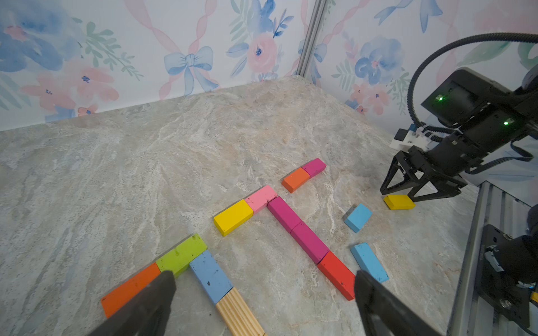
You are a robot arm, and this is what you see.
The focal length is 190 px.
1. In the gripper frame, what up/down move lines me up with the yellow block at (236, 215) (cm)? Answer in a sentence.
The TCP, moving up or down in gripper coordinates to center on the yellow block at (236, 215), needs to go 11.5cm down.
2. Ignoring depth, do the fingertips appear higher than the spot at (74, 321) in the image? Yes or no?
Yes.
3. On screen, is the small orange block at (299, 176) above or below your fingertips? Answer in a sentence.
The small orange block at (299, 176) appears above the fingertips in the photo.
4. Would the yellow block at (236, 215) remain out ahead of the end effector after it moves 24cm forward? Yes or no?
no
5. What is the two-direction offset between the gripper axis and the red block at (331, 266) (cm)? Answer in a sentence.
The in-plane displacement from the gripper axis to the red block at (331, 266) amounts to 10.1cm to the right and 16.2cm down.
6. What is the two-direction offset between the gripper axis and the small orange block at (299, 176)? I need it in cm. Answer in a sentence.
The alignment correction needed for the small orange block at (299, 176) in the gripper's frame is 7.4cm to the right and 10.4cm down.
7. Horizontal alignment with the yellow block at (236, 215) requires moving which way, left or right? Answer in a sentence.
The lateral correction needed for the yellow block at (236, 215) is to the left.
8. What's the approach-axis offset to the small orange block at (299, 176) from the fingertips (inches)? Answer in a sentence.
The forward offset of the small orange block at (299, 176) from the gripper's fingertips along the gripper's pointing direction is 11.3in.
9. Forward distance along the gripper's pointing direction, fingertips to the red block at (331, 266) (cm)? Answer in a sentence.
The approach depth from the fingertips to the red block at (331, 266) is about 13.0cm.
